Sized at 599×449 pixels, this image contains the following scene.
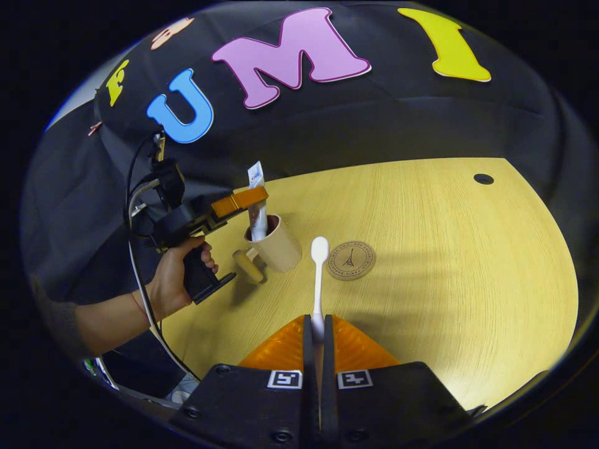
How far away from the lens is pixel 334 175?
61.8 cm

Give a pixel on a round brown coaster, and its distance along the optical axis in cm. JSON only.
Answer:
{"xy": [351, 260], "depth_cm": 33.5}

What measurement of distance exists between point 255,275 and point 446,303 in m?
0.319

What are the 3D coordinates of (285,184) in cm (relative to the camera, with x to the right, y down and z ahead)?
(-5.3, -16.7, 73.3)

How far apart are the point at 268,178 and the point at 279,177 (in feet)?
0.167

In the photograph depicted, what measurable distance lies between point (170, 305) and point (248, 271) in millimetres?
166

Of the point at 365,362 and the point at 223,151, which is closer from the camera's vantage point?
the point at 365,362

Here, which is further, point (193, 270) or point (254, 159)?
point (254, 159)

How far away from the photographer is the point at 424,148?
45.9 centimetres

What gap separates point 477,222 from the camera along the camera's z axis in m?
0.256

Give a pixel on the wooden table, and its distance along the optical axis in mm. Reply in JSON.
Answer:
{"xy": [471, 249], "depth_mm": 229}

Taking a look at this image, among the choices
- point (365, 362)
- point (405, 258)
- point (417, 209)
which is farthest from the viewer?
point (417, 209)

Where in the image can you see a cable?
(143, 293)

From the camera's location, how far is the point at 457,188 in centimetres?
34.4

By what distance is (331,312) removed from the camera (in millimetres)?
271

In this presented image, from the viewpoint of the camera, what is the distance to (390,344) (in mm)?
190

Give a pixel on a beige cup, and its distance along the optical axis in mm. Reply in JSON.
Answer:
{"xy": [279, 249], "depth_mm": 353}

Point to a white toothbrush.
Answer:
(318, 274)

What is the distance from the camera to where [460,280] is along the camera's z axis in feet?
0.675

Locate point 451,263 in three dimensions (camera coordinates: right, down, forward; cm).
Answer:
(22.8, 6.5, 23.5)

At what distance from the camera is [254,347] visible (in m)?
0.268

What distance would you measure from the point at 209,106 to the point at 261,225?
0.531 metres
